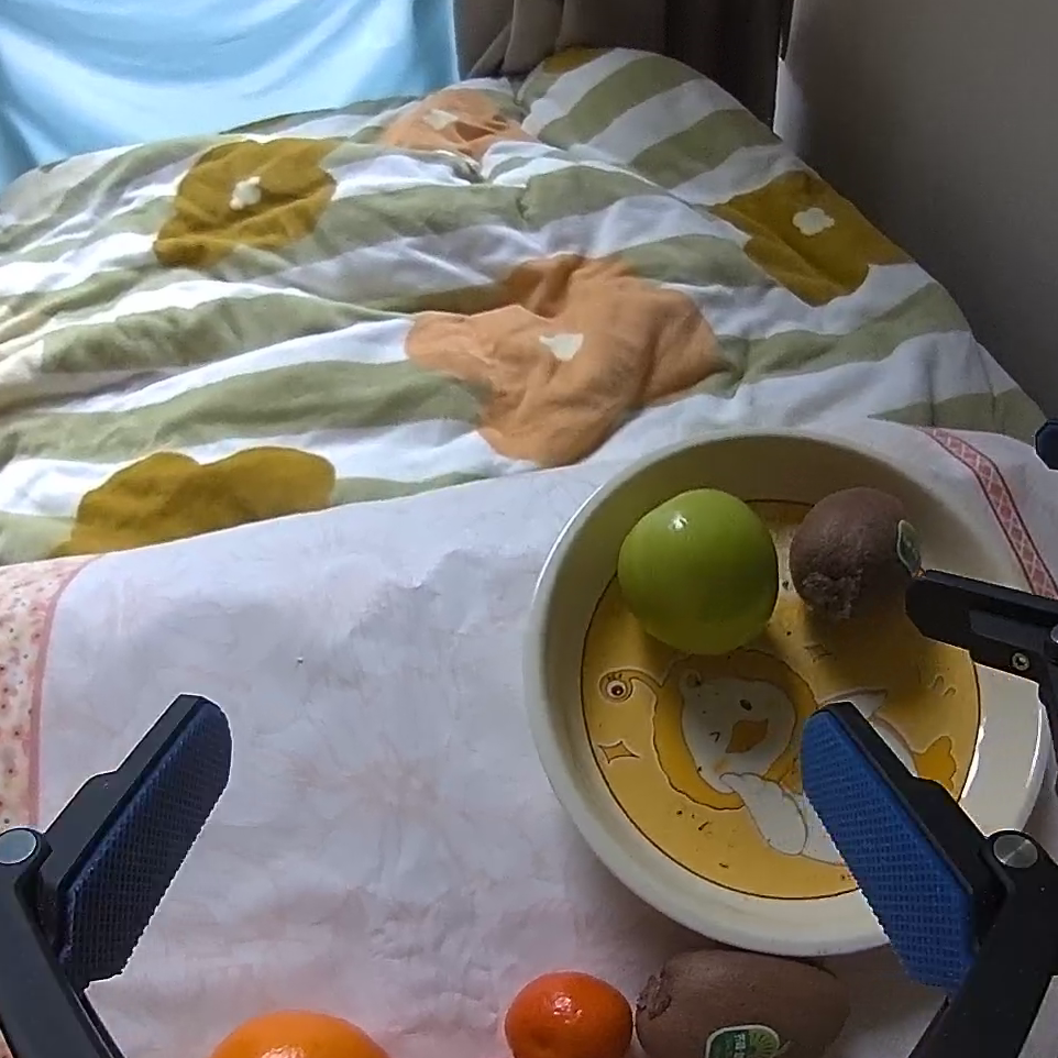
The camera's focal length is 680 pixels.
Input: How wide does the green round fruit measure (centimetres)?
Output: 5.4 centimetres
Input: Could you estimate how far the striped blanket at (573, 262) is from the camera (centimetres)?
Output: 66.7 centimetres
